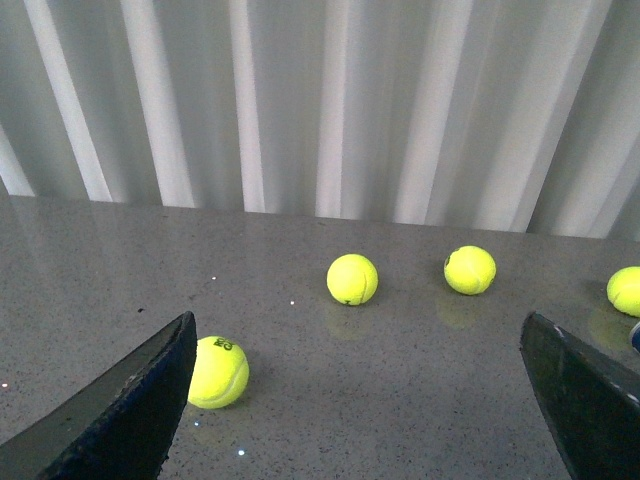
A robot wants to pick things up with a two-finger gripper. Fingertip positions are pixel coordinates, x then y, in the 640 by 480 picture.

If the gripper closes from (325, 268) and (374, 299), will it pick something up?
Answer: Yes

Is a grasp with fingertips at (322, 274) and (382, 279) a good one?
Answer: Yes

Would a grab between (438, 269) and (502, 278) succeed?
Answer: Yes

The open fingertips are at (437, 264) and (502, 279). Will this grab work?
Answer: Yes

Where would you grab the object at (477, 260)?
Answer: [[438, 270], [501, 276]]

